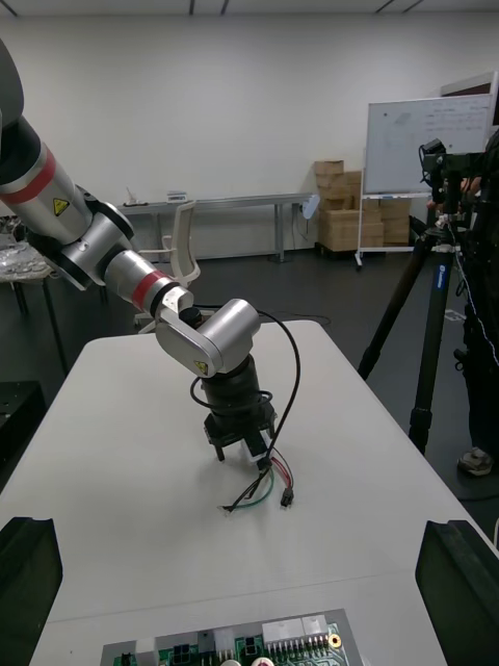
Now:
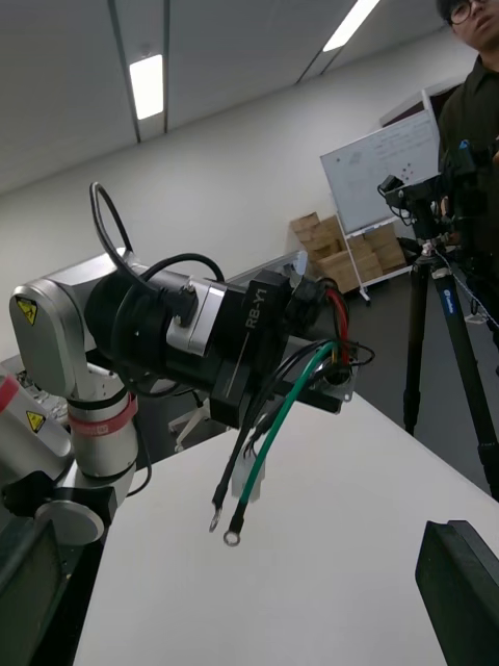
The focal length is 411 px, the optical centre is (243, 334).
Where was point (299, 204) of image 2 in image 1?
[330, 147]
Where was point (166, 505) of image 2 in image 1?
[125, 372]
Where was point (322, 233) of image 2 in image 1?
[341, 185]
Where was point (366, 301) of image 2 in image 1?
[358, 265]
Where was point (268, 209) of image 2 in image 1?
[298, 140]
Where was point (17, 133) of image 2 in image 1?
out of view
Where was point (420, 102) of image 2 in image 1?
[488, 84]
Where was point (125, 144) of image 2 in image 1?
[177, 10]
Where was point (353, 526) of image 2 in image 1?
[290, 431]
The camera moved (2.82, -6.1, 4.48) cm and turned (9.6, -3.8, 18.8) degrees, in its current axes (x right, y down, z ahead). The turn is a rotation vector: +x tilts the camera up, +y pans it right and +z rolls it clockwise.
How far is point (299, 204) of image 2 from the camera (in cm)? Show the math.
In image 1: (330, 147)
Lens distortion: small
Corrected for the turn = (330, 147) rotated by (-9.6, 3.8, -18.8) degrees = (301, 201)
Parallax in y = 201 - 204 = -3 px, too small to triangulate
Estimated depth ≈ 502.1 cm
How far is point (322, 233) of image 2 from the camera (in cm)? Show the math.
In image 1: (341, 185)
Lens distortion: small
Corrected for the turn = (341, 185) rotated by (-9.6, 3.8, -18.8) degrees = (323, 230)
Parallax in y = 230 - 233 = -3 px, too small to triangulate
Estimated depth ≈ 484.3 cm
